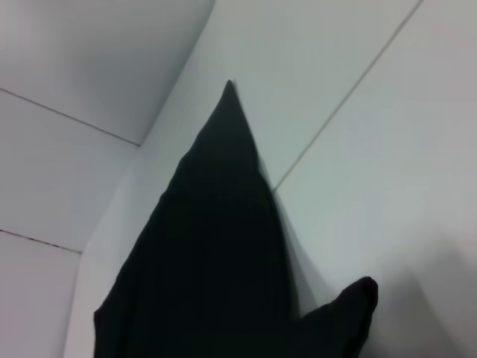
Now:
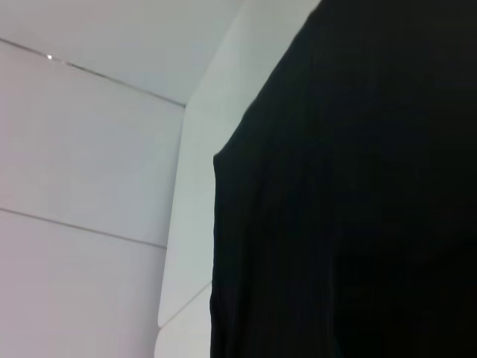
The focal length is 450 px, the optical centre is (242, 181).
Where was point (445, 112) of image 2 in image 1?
[230, 282]
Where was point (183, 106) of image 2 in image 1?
[79, 253]
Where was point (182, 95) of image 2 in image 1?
[79, 243]
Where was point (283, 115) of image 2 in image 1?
[148, 271]
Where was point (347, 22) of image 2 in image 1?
[189, 202]
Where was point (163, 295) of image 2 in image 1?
out of view
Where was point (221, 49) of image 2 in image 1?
[113, 204]
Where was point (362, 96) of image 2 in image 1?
[193, 263]
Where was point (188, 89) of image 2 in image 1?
[84, 238]
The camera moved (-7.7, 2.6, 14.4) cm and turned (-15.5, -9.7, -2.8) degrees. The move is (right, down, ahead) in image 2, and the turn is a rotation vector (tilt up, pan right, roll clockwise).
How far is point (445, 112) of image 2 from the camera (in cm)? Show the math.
Match in image 1: (230, 282)
Lens distortion: small
Without the rotation = (230, 282) rotated by (15.5, 9.7, 2.8) degrees = (305, 160)
Disparity in x = 305 - 445 = -140 px
Pixels from centre = 305 - 242 = 63 px
Depth = (focal length * move right - pixels from centre * move ahead) / disparity = (450 * (-7.7) - 63 * 14.4) / (-140) = (-3465 - 907.2) / (-140) = -4372.2 / (-140) = 31.2 cm
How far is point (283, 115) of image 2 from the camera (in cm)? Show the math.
Match in image 1: (148, 271)
Lens distortion: small
Without the rotation = (148, 271) rotated by (15.5, 9.7, 2.8) degrees = (226, 145)
Disparity in x = 226 - 283 = -57 px
Pixels from centre = 226 - 242 = -16 px
Depth = (focal length * move right - pixels from centre * move ahead) / disparity = (450 * (-7.7) - (-16) * 14.4) / (-57) = (-3465 - (-230.4)) / (-57) = -3234.6 / (-57) = 56.7 cm
